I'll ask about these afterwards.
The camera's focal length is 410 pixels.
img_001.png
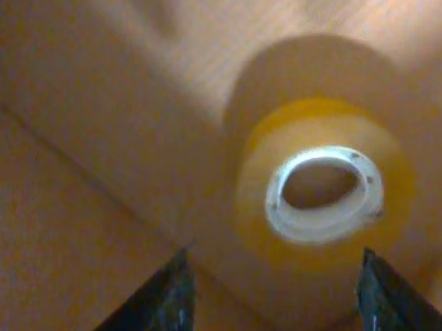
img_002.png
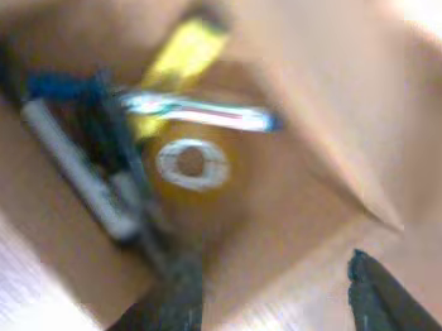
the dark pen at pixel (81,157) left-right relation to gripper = left
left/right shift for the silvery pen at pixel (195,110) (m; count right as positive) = -0.062
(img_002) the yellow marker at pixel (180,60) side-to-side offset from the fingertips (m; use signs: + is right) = -0.070
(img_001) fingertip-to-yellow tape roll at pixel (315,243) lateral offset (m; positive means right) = 0.013
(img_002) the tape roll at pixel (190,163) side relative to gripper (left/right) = left
